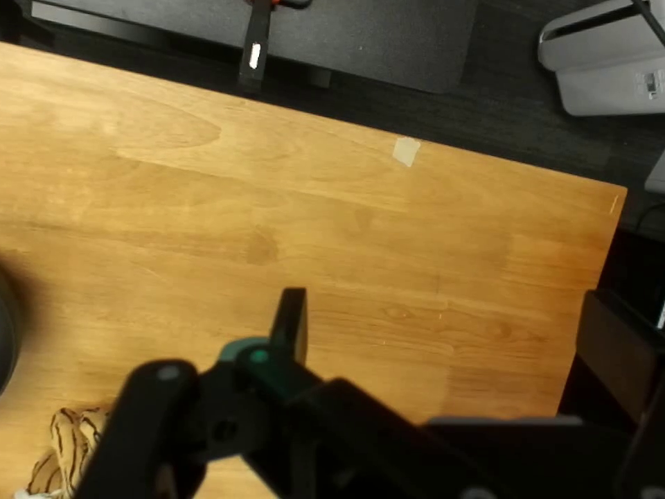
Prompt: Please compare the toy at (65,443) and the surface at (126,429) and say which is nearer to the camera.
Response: The surface at (126,429).

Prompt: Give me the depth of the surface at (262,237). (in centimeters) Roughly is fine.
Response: 48 centimeters.

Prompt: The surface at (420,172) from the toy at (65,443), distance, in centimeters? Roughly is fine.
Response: 39 centimeters.

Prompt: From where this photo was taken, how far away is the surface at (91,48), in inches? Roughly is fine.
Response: 44 inches.

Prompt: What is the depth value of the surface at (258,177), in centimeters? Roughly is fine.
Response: 46 centimeters.

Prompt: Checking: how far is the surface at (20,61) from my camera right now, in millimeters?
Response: 413 millimeters.

